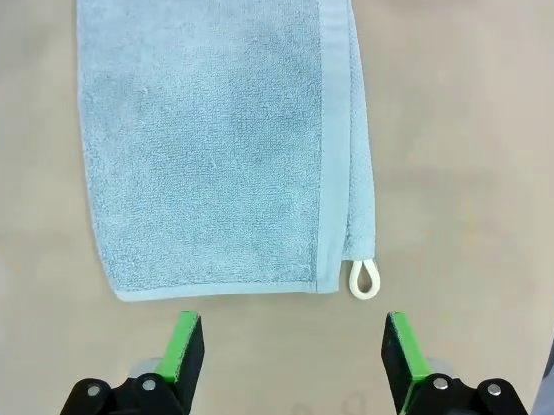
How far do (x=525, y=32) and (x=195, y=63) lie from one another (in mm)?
250

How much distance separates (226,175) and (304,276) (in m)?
0.084

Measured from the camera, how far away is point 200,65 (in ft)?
0.689

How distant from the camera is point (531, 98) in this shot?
0.737ft

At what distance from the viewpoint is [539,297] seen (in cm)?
26.0

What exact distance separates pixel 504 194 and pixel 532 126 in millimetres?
61

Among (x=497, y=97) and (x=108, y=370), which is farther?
(x=108, y=370)

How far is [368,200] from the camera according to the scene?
23.3cm

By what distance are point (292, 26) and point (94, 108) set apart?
0.449 ft

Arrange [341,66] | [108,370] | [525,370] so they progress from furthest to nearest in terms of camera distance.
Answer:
1. [525,370]
2. [108,370]
3. [341,66]

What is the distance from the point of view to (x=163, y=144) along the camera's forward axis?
217 millimetres

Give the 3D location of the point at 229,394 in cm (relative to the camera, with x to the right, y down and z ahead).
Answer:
(-3.9, 14.6, 25.7)

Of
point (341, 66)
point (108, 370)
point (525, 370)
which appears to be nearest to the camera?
point (341, 66)

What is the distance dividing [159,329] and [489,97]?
0.961ft

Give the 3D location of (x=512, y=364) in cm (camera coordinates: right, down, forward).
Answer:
(22.7, 15.1, 27.4)

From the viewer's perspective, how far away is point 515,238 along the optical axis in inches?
9.69

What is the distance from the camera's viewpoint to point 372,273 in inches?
9.51

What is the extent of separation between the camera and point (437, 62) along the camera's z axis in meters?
0.217

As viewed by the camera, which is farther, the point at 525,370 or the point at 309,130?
the point at 525,370

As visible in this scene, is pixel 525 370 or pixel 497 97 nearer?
pixel 497 97

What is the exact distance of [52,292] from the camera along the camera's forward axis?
0.233 m

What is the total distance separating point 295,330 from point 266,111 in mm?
151

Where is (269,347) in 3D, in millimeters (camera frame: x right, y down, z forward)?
(-6, 102, 251)
